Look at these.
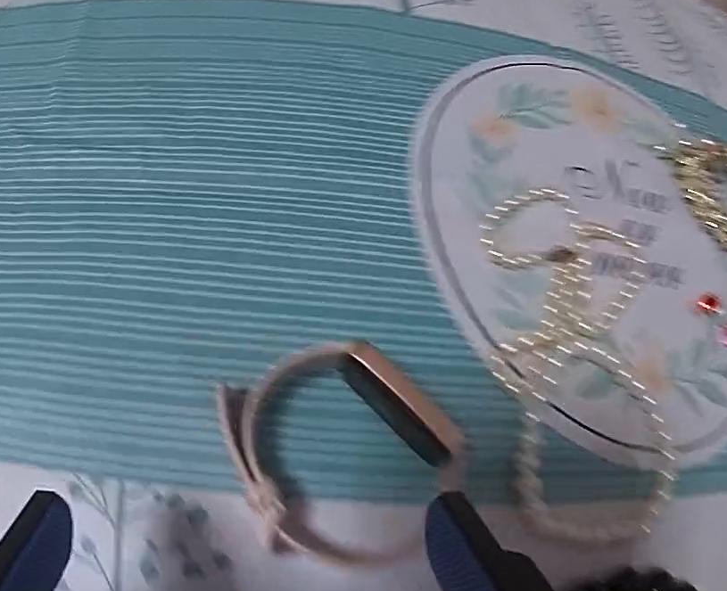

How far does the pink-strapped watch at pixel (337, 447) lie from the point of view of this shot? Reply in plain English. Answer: Estimated at 16.2 cm.
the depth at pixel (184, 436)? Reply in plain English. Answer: Approximately 15.4 cm.
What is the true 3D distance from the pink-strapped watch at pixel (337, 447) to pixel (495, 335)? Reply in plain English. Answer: Approximately 6.8 cm.
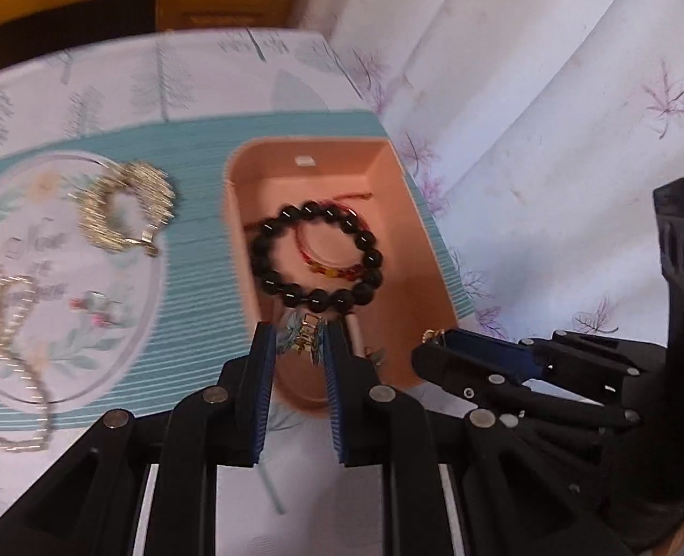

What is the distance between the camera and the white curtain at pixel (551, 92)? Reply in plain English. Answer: Somewhere near 24.3 cm.
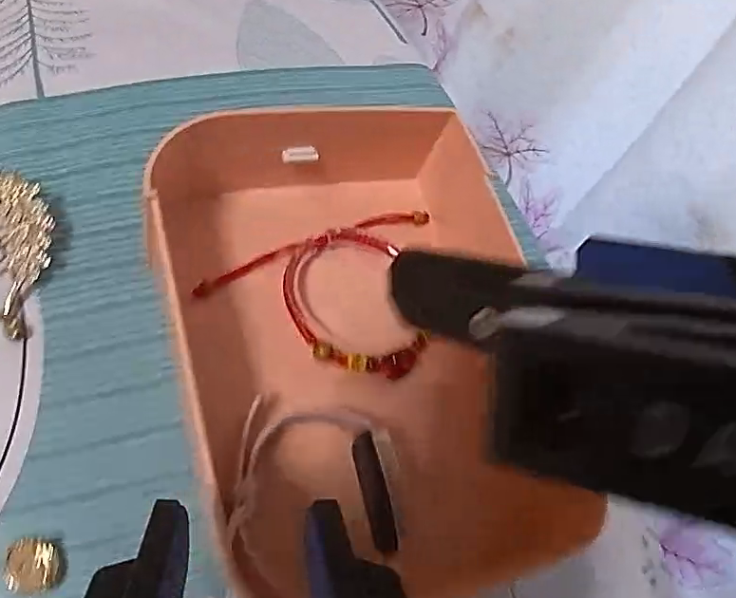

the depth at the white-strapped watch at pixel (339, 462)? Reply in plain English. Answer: Maybe 20.3 cm.
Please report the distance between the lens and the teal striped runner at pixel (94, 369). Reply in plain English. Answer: Roughly 19.0 cm from the viewpoint.
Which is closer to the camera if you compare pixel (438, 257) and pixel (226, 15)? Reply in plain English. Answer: That would be pixel (438, 257).
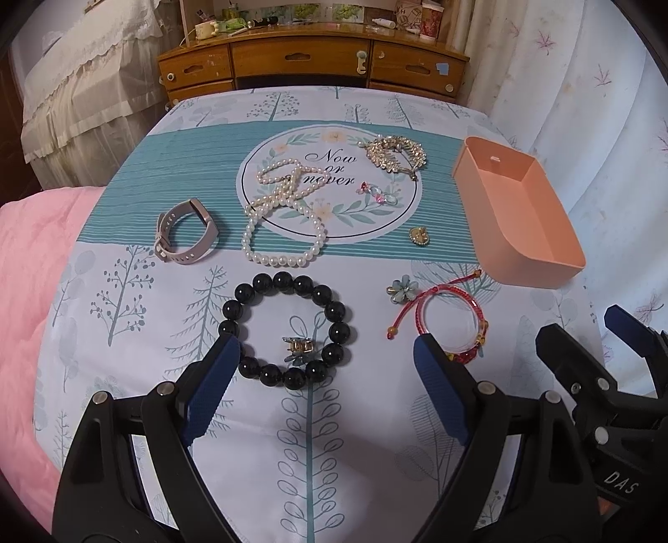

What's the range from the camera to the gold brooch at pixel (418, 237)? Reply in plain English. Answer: Close to 21.9 cm.
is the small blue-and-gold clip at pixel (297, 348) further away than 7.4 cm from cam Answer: yes
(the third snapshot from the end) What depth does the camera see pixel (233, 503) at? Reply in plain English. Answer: I'd estimate 16.6 cm.
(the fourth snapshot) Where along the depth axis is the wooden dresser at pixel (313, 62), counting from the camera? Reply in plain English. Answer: Maybe 69.2 cm.
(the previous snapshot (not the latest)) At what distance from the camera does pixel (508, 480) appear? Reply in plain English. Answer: It's about 22.2 cm away.
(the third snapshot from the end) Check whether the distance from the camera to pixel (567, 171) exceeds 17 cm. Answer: yes
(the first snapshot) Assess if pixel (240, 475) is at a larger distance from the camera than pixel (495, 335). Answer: no
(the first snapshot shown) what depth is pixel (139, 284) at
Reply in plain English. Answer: I'd say 17.1 cm.
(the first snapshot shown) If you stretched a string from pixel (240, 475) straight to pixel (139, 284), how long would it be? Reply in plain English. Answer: 7.2 cm
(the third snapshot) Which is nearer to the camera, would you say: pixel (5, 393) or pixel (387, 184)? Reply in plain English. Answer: It looks like pixel (5, 393) is nearer.
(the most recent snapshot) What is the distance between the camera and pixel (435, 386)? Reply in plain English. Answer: Roughly 8.6 cm.
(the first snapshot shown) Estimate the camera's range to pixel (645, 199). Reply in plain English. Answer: I'd say 23.5 cm.
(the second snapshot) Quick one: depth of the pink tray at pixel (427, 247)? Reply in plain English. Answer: It's about 22.8 cm away.
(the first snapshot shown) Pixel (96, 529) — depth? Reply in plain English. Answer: 13.7 cm.
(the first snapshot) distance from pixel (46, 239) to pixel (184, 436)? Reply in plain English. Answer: Best guess: 8.9 cm.
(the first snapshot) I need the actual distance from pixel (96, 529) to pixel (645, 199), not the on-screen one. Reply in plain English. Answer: That's roughly 26.1 cm.
